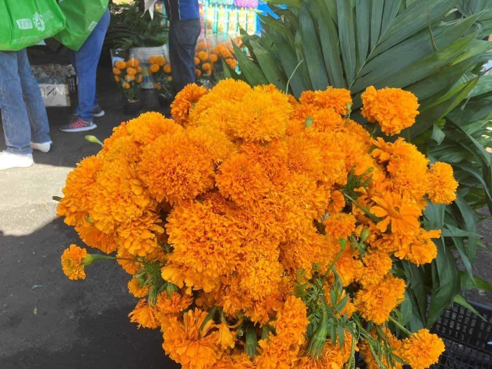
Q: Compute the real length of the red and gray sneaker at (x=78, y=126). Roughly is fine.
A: about 1 ft
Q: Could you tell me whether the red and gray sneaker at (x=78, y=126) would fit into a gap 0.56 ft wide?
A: yes
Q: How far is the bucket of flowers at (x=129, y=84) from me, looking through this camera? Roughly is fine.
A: about 16 ft
